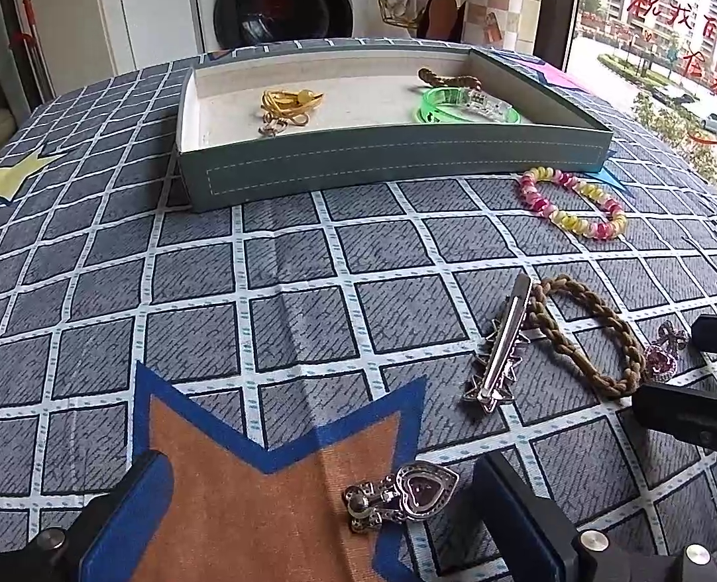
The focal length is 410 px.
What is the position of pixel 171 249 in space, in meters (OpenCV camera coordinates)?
(-0.088, -0.022, 0.181)

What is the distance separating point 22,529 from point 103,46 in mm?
1272

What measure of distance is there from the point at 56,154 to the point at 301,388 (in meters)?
0.337

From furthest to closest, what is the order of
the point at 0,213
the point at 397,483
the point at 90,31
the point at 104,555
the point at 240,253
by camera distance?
the point at 90,31
the point at 0,213
the point at 240,253
the point at 397,483
the point at 104,555

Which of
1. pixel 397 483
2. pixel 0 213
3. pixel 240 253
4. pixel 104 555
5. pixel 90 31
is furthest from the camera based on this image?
pixel 90 31

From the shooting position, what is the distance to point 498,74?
352 millimetres

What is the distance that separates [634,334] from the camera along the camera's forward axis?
6.28 inches

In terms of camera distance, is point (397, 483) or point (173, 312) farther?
point (173, 312)

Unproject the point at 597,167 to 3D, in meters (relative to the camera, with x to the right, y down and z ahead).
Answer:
(0.181, -0.098, 0.263)

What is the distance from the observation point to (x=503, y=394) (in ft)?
0.441

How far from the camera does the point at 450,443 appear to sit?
0.402 ft

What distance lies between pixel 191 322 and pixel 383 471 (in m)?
0.093

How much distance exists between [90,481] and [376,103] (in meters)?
0.315

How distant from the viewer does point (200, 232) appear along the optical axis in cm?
19.1

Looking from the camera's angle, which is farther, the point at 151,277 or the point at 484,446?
the point at 151,277

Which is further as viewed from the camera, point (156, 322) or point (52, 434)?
point (156, 322)

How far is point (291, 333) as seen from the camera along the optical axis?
0.150m

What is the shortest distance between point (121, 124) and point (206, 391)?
1.022 ft

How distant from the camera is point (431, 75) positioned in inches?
12.66

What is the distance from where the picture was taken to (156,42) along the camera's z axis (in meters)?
1.159

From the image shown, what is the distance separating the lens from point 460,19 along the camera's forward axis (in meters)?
1.099

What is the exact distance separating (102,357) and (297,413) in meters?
0.084

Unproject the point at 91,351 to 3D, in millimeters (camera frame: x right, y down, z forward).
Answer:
(-108, 22, 140)
